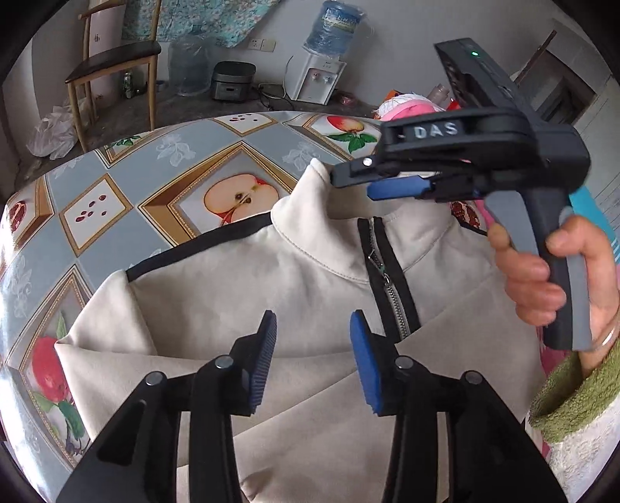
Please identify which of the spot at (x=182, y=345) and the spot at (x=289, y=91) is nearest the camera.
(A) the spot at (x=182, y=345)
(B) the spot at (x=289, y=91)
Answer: A
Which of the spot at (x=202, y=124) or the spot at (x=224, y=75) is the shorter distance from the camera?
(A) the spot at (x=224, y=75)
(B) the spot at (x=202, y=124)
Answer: B
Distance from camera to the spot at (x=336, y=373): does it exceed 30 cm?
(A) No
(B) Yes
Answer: A
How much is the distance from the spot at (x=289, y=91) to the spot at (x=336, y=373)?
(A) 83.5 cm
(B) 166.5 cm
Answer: B
